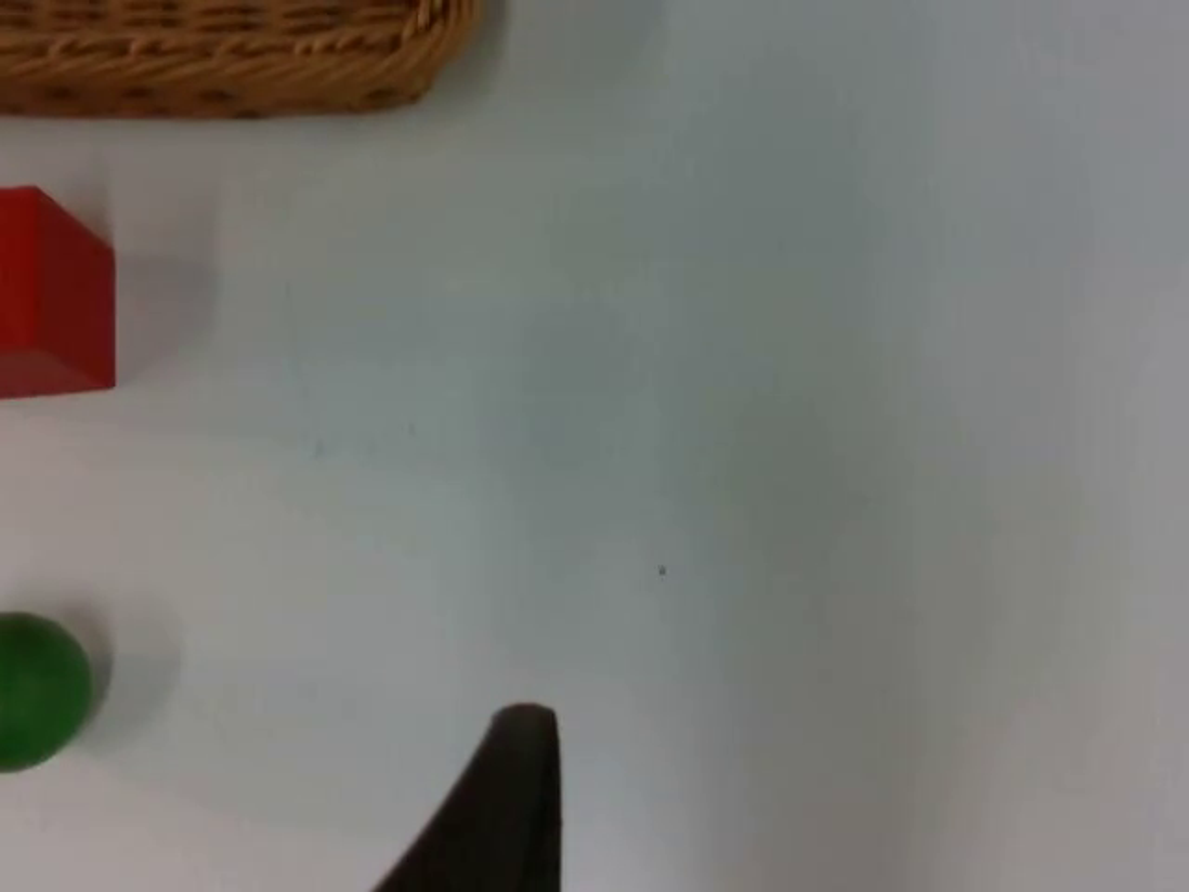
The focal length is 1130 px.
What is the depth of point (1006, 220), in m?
0.372
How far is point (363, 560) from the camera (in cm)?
35.5
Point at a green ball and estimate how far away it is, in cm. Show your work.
Location: (38, 690)
Edges: (51, 619), (51, 757)
Size in the image = 757 - 619 = 138 px
Real size: about 3.9 cm
Depth = focal length * real size / size in the image = 1130 * 3.9 / 138 = 31.9 cm
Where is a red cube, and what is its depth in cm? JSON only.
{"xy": [51, 296], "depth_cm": 32.6}
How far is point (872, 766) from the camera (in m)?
0.338
